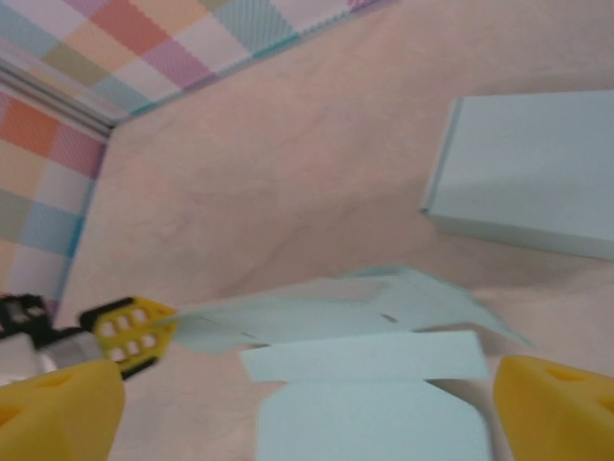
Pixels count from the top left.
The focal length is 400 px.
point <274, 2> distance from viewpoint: 0.519 m
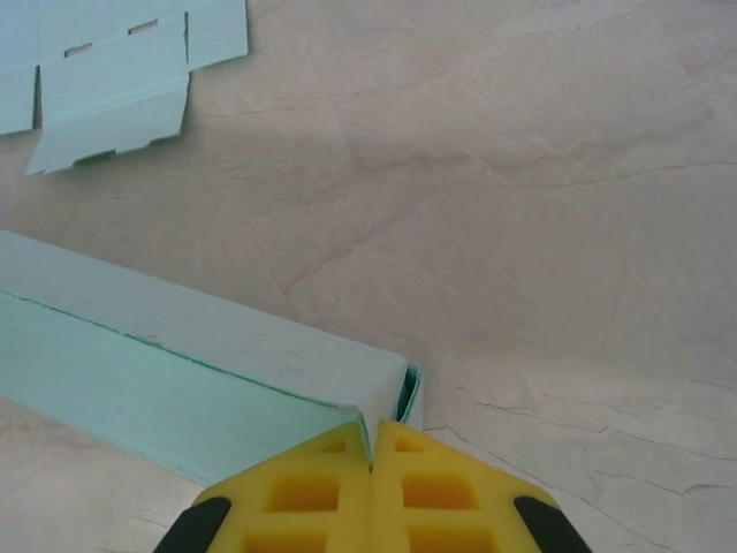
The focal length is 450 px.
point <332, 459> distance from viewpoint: 0.075 m
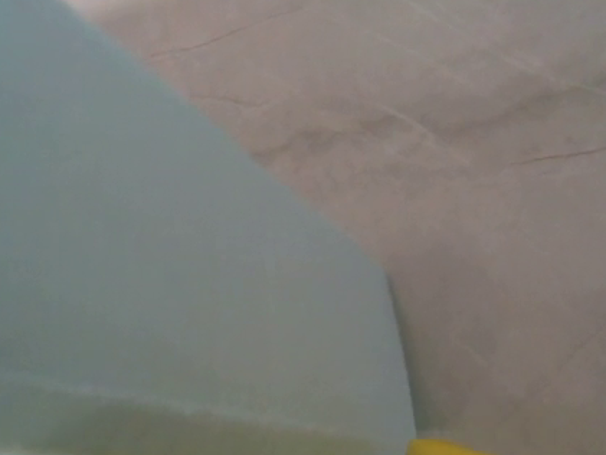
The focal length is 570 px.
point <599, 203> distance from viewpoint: 0.113 m
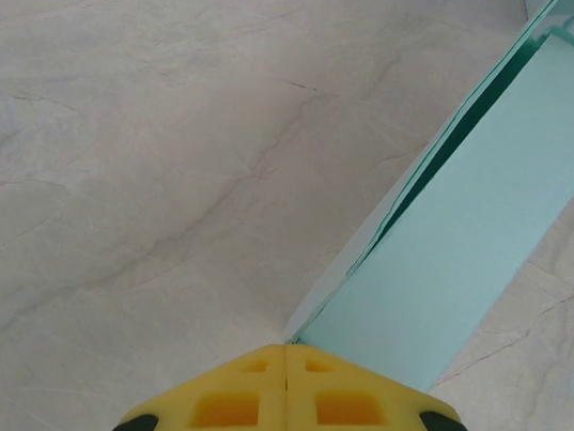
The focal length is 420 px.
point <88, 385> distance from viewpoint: 0.223 m
